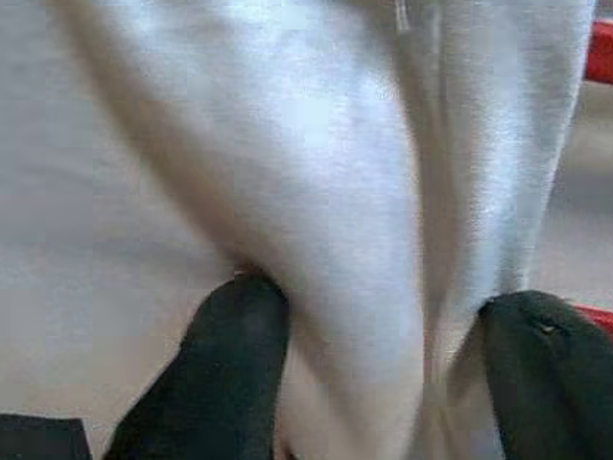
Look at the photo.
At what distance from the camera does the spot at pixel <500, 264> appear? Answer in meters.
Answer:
about 0.090 m
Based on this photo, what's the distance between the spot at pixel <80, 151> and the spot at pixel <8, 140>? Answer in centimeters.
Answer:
about 1.0 cm
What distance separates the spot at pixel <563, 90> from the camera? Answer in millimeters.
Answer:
about 79 mm
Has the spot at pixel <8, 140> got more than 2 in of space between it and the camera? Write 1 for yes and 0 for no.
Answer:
1
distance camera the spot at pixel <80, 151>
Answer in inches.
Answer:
about 3.4 in
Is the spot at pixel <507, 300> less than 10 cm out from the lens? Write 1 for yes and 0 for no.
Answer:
1
